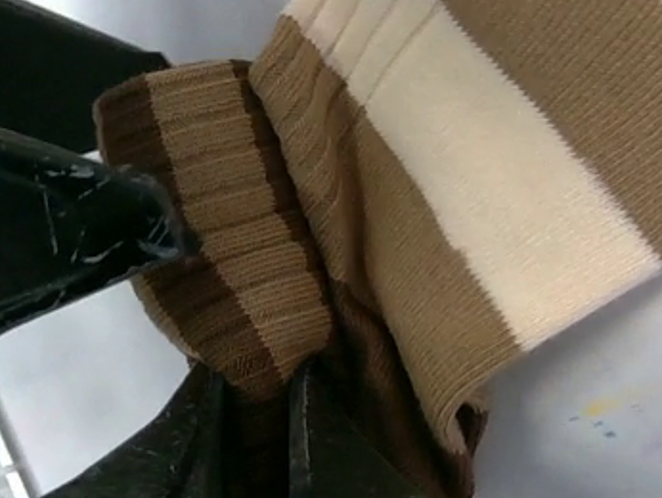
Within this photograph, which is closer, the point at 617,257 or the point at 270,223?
the point at 617,257

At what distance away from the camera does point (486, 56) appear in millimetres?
112

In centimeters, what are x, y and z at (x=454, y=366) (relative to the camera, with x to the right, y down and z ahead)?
(1.9, 1.8, 11.6)

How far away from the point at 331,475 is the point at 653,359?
0.05m

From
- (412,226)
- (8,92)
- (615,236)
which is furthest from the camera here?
(8,92)

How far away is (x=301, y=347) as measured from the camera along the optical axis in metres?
0.13

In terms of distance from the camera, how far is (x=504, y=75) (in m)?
0.11

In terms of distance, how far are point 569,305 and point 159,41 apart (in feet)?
0.40

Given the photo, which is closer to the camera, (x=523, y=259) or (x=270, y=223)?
(x=523, y=259)

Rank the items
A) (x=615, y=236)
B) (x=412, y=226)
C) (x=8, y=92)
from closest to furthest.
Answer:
(x=615, y=236)
(x=412, y=226)
(x=8, y=92)

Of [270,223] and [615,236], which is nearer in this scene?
[615,236]

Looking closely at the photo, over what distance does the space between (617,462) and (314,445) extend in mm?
51

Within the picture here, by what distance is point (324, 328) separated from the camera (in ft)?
0.43

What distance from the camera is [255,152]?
0.13 meters

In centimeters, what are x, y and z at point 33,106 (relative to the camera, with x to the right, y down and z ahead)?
(-6.1, -2.9, 15.0)

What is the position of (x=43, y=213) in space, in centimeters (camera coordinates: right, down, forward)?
(-3.9, -0.5, 10.1)

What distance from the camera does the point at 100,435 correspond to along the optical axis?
0.840ft

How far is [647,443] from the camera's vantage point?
0.11 meters

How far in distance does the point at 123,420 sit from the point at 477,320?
162 mm

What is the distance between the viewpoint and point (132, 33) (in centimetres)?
19.0

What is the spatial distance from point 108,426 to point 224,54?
0.466ft

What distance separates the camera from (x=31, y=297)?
0.348ft
